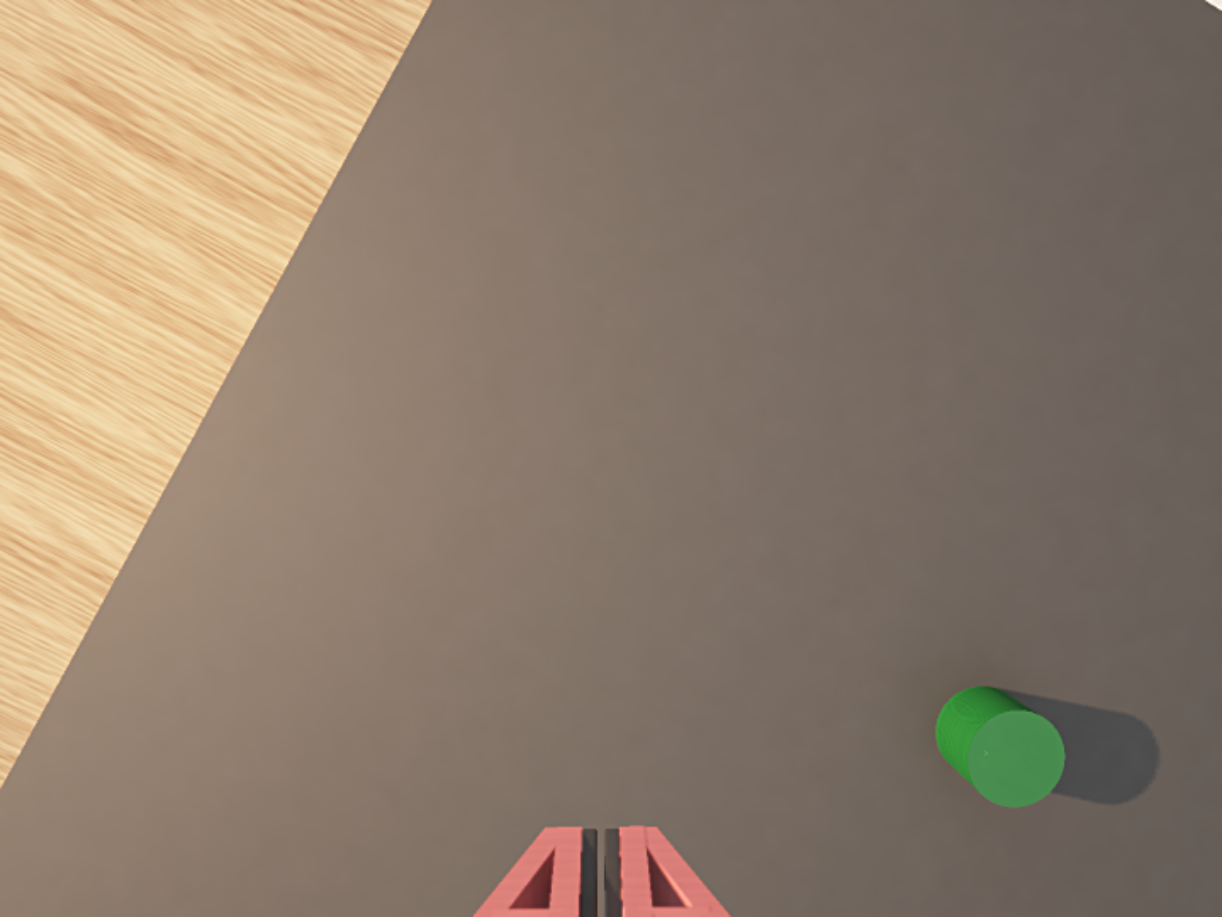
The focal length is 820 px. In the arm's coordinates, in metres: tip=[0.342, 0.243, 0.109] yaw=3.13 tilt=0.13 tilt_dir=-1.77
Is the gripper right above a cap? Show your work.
Cap: at (1000, 746)
Where the gripper would land: (591, 649)
Offset right in the image ~ 0.094 m
Offset up in the image ~ -0.019 m
Image right, in the arm's axes = (cos(yaw), sin(yaw)) = (cos(3.13), sin(3.13)) = (-1.000, 0.012)
Image up, in the arm's axes = (-sin(yaw), cos(yaw)) = (-0.012, -1.000)
Move = offset right * image right + offset up * image up = 0.094 * (-1.000, 0.012) + (-0.019) * (-0.012, -1.000) = (-0.094, 0.020) m
Goal = tip + move = (0.342, 0.243) + (-0.094, 0.020) = (0.248, 0.263) m
Length of the move = sqrt((-0.094)**2 + 0.020**2) = 0.096 m
Lined up (within 0.02 m)? 0.096 >= 0.02, so no
